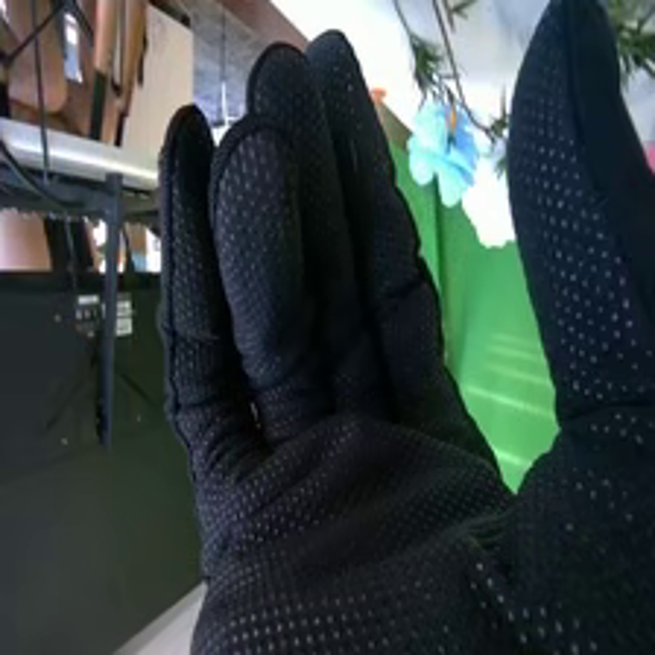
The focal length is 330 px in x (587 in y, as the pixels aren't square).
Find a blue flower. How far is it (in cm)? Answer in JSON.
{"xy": [443, 147], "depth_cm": 21.1}
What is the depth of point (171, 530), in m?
0.633
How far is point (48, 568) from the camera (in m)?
0.491
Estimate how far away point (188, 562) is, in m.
0.664
